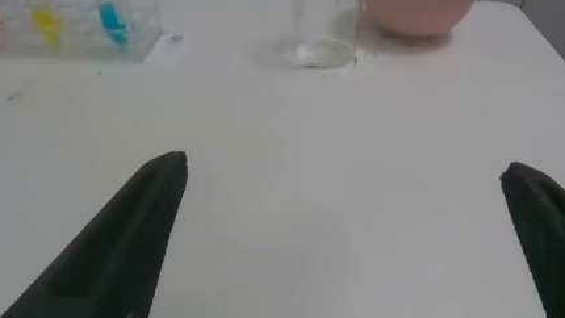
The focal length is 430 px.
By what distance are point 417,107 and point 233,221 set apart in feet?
0.736

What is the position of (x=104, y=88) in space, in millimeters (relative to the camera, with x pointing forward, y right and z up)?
(443, -177, 69)

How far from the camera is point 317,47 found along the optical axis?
19.78 inches

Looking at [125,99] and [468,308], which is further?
[125,99]

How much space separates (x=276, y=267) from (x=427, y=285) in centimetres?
9.5

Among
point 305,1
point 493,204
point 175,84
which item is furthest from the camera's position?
point 305,1

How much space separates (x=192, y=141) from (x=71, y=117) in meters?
0.121

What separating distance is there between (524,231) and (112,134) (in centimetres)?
35.0

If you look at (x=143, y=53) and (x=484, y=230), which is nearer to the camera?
(x=484, y=230)

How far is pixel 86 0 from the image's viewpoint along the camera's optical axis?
0.474 m

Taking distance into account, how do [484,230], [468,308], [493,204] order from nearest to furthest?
[468,308]
[484,230]
[493,204]

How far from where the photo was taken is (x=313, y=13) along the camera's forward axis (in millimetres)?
481

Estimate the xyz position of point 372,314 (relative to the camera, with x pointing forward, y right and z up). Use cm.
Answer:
(24.0, 5.3, -9.1)

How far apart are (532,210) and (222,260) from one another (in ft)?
0.676

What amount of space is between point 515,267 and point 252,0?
1.694ft

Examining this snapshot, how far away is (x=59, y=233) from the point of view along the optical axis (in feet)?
0.963

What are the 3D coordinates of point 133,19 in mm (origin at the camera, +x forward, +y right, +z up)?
(483, -161, 151)

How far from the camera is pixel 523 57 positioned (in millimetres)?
502

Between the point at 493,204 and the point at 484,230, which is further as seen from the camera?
the point at 493,204

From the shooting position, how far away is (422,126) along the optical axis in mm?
390

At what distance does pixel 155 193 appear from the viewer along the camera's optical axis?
0.336 ft

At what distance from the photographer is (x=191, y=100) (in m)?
0.425

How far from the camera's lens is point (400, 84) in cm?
44.8
